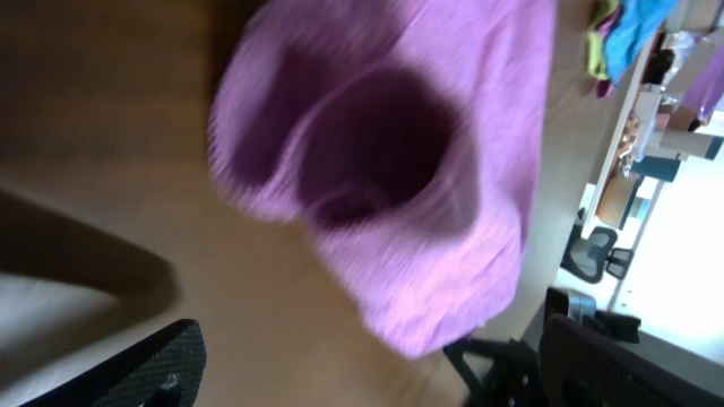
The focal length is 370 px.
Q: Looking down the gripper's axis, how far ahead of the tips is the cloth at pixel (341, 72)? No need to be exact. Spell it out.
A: four centimetres
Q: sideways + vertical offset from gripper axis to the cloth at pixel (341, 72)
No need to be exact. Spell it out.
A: left one centimetre; up six centimetres
